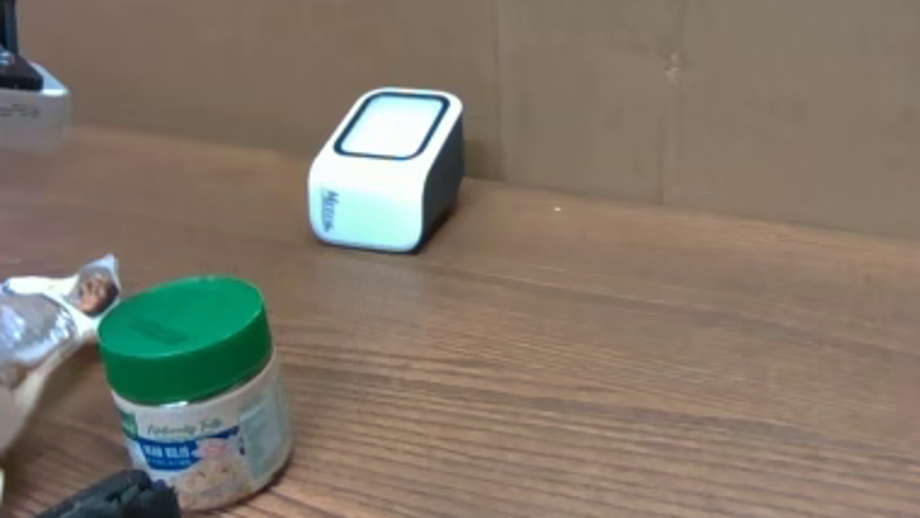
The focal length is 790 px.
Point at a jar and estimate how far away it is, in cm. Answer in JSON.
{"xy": [194, 383], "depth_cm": 31.1}
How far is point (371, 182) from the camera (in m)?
0.555
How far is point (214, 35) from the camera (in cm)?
77.9
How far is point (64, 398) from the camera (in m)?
0.415
